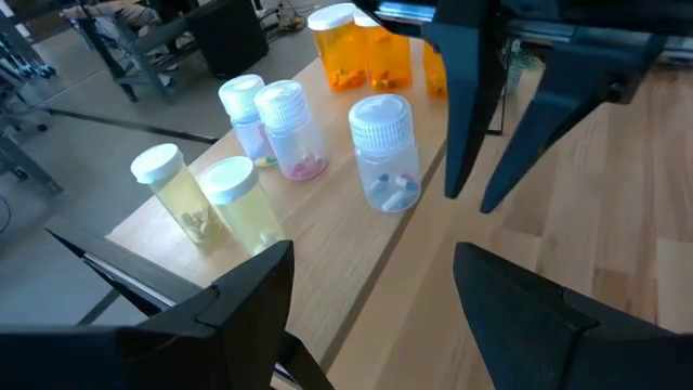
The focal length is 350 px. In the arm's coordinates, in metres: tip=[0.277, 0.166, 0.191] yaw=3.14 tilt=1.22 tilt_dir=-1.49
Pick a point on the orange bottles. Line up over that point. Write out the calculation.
Orange bottles: pixel (357, 43)
Where the gripper would land: below the picture
Error right in the picture ≈ -0.005 m
Error up in the picture ≈ 0.256 m
Picture right, in the arm's axes = (cos(yaw), sin(yaw)) = (cos(3.14), sin(3.14)) = (-1.000, 0.002)
Picture up, in the arm's axes = (-sin(yaw), cos(yaw)) = (-0.002, -1.000)
Move = error right × picture right + error up × picture up = -0.005 × (-1.000, 0.002) + 0.256 × (-0.002, -1.000) = (0.004, -0.256) m
New position = tip + move = (0.277, 0.166) + (0.004, -0.256) = (0.281, -0.090) m
Distance to move = √(0.004² + (-0.256)²) = 0.256 m
Lined up before the move (within 0.02 m)? 0.256 ≥ 0.02, so no
